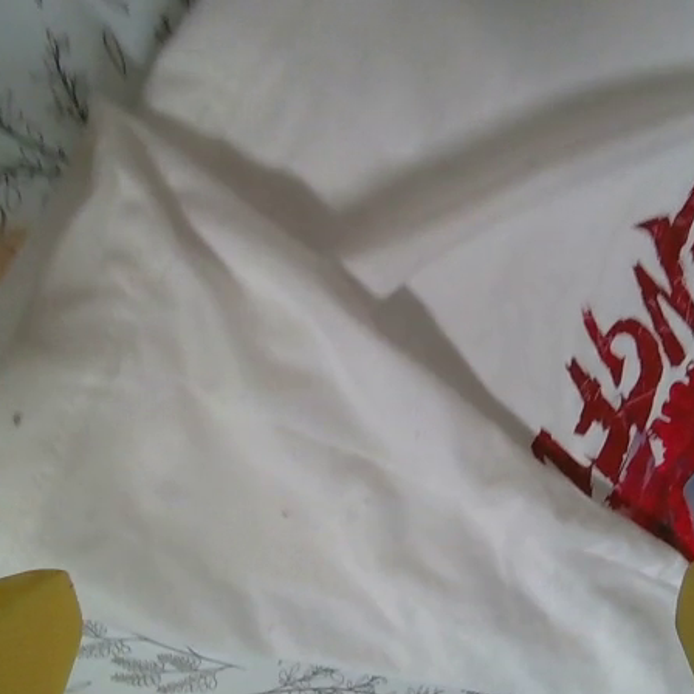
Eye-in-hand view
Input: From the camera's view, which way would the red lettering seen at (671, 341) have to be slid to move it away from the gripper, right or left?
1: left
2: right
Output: 2
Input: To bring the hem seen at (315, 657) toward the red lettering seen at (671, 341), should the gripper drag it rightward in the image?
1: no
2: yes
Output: 2
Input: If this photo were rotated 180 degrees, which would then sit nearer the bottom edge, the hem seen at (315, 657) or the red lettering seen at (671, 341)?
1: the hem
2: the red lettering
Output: 2
